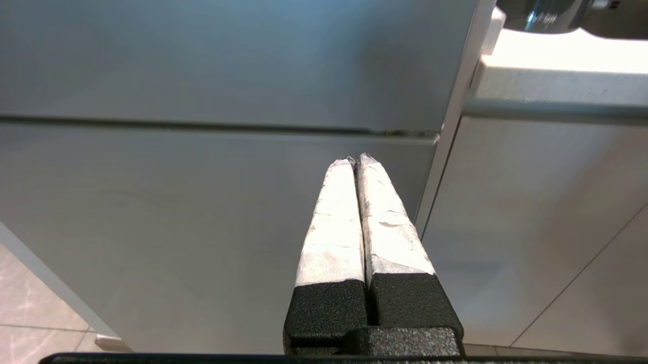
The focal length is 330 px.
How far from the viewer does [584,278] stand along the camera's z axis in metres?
0.60

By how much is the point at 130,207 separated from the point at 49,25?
22.3cm

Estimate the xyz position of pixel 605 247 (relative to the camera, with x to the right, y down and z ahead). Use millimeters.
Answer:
(445, 97, 517)

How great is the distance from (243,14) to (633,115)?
37.6 cm

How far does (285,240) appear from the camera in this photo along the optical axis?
470 millimetres

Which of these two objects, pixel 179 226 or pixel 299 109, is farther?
pixel 179 226

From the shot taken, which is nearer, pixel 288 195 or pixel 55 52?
pixel 55 52

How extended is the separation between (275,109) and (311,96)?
0.117 ft

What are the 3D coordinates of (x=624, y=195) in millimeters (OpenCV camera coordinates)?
(382, 12, 415)

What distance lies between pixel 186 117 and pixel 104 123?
8.6cm

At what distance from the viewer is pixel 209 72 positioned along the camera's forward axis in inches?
10.77

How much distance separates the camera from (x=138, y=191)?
1.281 ft

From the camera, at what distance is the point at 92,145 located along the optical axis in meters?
0.34

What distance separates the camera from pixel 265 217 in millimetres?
426

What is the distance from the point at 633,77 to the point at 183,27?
1.282ft

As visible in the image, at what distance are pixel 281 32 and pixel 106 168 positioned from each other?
0.834ft

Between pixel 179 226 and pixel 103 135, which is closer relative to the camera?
pixel 103 135

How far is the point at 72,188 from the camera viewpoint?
389 mm

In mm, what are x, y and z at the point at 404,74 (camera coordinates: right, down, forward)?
(67, -95, 278)

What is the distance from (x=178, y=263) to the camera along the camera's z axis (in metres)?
0.53

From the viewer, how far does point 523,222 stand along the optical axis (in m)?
0.47
